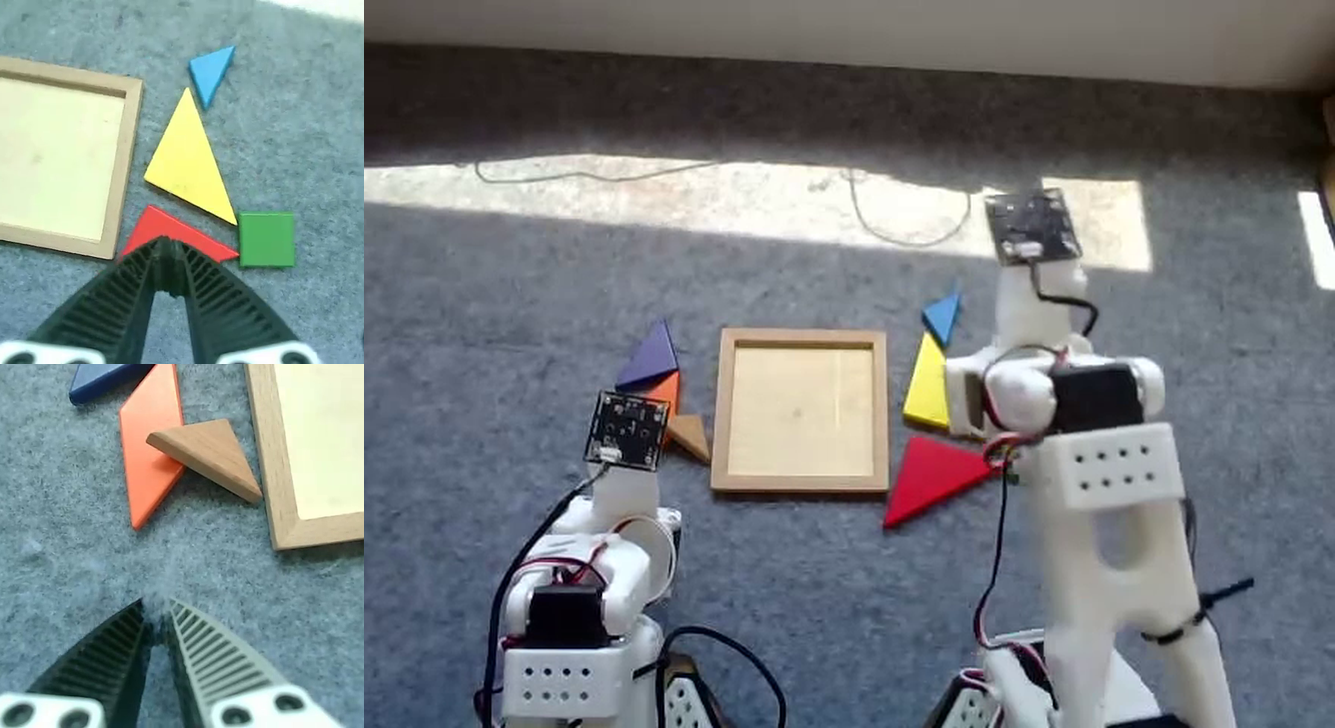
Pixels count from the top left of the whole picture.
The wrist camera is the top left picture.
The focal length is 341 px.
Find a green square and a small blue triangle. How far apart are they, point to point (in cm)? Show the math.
Green square: at (266, 239), depth: about 21.6 cm
Small blue triangle: at (210, 70), depth: about 22.1 cm
Gap in the image plane: about 11.4 cm
Depth gap = 22.1 - 21.6 = 0.5 cm
Straight-line distance = sqrt(gap in the image plane^2 + depth gap^2) = sqrt(11.4^2 + 0.5^2) = 11.4 cm
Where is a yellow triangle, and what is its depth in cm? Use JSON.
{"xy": [187, 163], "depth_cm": 21.9}
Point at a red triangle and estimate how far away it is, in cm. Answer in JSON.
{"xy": [161, 228], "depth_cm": 21.8}
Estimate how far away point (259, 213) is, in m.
0.22
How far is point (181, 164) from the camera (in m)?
0.22
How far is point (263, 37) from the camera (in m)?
0.23
